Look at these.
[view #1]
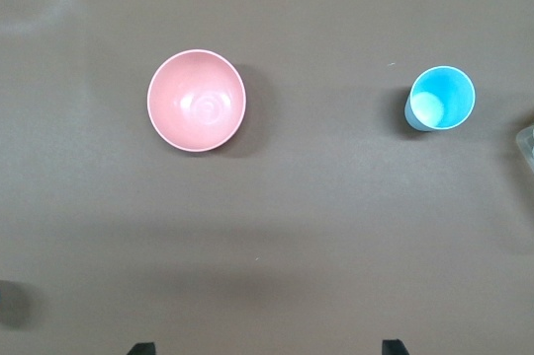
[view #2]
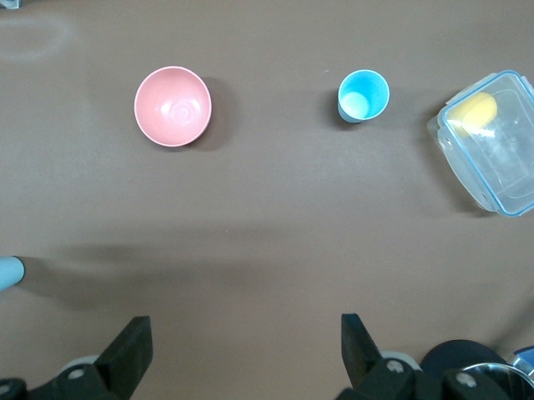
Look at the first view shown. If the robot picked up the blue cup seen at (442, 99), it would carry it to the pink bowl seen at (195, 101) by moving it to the left in the frame.
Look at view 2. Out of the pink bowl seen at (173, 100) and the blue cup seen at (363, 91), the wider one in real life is the pink bowl.
